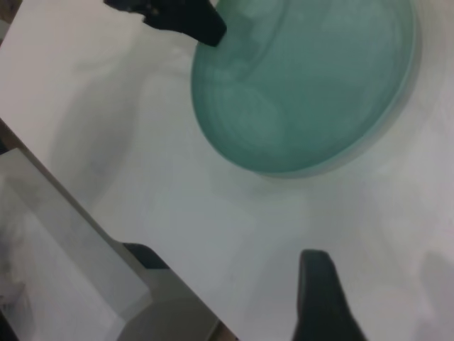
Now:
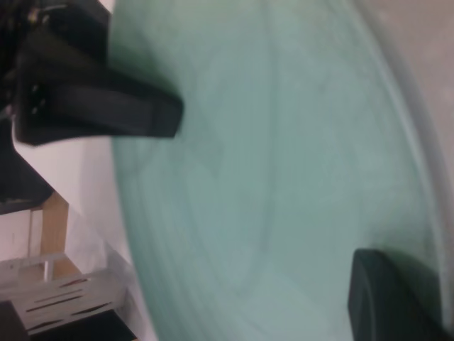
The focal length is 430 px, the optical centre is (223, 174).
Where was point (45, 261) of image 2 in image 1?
out of view
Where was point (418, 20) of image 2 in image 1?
out of view
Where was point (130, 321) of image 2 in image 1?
[16, 321]
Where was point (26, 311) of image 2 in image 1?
out of view
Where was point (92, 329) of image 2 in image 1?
out of view
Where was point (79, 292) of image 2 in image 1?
out of view
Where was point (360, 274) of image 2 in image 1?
on the gripper
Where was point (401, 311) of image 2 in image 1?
on the gripper
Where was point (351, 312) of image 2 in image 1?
on the gripper
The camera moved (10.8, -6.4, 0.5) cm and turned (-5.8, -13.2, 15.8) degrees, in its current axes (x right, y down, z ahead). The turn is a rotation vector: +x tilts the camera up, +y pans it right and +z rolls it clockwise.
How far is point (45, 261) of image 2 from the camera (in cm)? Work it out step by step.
In image 1: out of view, so can't triangulate
Depth by eye ≈ 154.3 cm
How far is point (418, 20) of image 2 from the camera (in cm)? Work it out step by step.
In image 1: out of view, so can't triangulate
Depth by eye ≈ 23.8 cm
